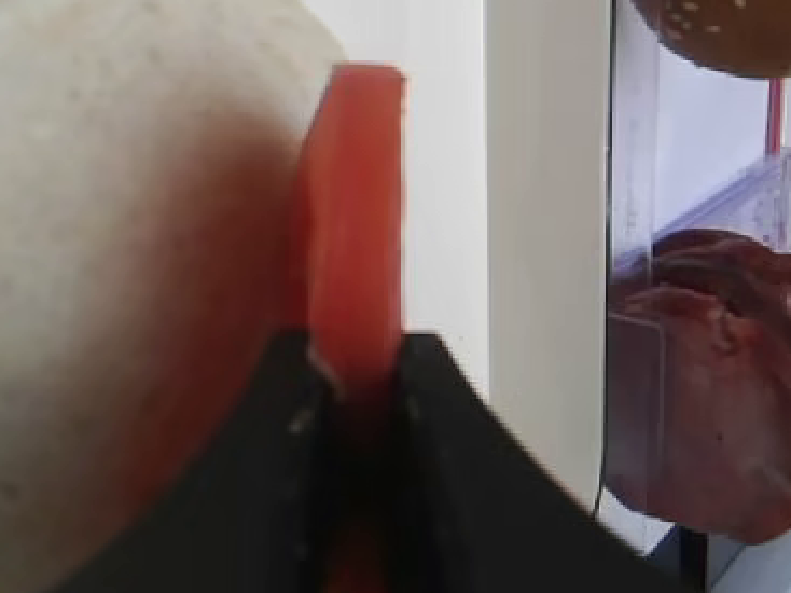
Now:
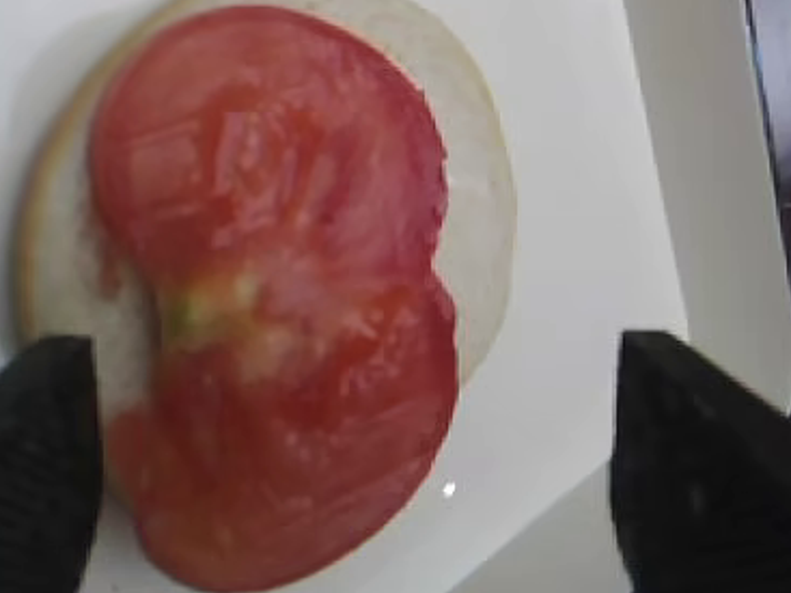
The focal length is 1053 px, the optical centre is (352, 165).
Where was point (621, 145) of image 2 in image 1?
[462, 227]
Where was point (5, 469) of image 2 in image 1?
on the gripper
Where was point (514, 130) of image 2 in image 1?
hidden
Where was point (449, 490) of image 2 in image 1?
out of view
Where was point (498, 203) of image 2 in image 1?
hidden
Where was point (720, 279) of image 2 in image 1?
[534, 383]
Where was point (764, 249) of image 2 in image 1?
[585, 355]
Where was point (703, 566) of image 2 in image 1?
on the gripper
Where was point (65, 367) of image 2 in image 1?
on the gripper
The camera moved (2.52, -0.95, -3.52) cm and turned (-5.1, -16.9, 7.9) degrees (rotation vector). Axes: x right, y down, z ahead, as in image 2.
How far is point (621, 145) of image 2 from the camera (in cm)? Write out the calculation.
Same point in image 1: (462, 227)
Lens distortion: small
Corrected for the turn = (462, 227) rotated by (5.1, 16.9, -7.9) degrees = (797, 94)
Shift in x = 797 − 621 = 176 px
Pixels from centre = 797 − 352 = 445 px
Depth = (focal length × move right − pixels from centre × move ahead) ÷ shift = (1053 × 2.52 − 445 × (-3.52)) ÷ 176 = (2653.56 − (-1566.4)) ÷ 176 = 4219.96 ÷ 176 = 24.0 cm
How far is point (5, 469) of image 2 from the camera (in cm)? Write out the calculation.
Same point in image 1: it moves with the camera, so can't triangulate
Depth ≈ 9.2 cm
